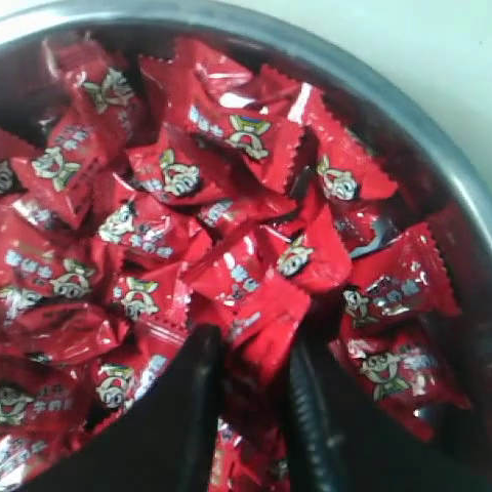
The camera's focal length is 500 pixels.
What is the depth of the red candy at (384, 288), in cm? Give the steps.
True span ≈ 3.0 cm
Edge pixels: (345, 302), (444, 267)
Apparent span = √((444 − 345)² + (302 − 267)²) = 105 px
Depth = focal length × true span / apparent span = 500 × 3.0 / 105 = 14.3 cm
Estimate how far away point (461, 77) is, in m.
0.163
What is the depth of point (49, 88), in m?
0.165
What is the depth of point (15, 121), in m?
0.171
